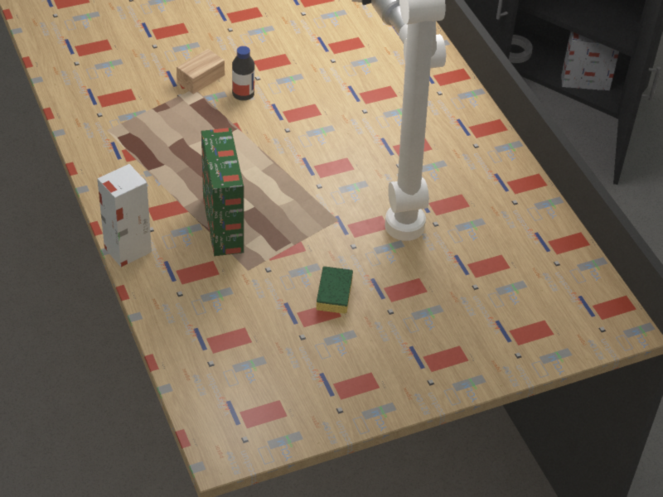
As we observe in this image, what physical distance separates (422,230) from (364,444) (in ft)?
1.767

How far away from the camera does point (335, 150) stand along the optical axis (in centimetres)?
317.0

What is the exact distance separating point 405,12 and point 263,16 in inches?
35.45

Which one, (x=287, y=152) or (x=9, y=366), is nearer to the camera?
(x=287, y=152)

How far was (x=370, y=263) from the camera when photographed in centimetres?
294.4

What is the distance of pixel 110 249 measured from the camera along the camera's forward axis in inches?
114.61

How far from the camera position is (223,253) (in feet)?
9.629

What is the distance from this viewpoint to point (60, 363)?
3756mm

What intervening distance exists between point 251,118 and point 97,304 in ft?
3.029

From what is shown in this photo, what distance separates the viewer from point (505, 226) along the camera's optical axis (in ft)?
9.954

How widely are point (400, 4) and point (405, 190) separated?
415 mm

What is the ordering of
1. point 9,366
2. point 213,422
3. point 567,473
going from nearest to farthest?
1. point 213,422
2. point 567,473
3. point 9,366

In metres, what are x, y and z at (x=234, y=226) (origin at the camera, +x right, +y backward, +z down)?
(-0.194, -2.884, -0.044)

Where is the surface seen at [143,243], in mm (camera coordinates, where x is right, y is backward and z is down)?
(-379, -2905, -9)

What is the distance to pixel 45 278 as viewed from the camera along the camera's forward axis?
395.2 cm

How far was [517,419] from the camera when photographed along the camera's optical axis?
3658 millimetres

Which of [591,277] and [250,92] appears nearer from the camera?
[591,277]
